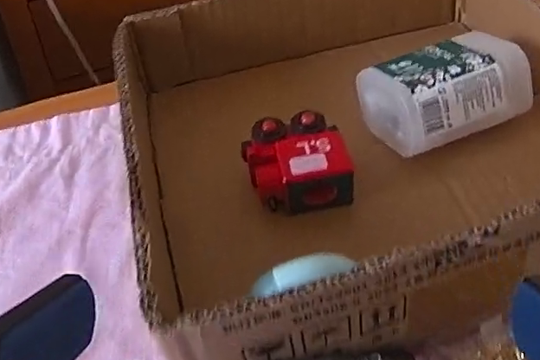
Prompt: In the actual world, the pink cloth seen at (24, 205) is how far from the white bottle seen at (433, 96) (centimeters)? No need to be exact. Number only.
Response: 26

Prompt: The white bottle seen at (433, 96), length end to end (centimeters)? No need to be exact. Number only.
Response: 10

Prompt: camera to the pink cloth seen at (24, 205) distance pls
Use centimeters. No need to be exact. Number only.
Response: 38

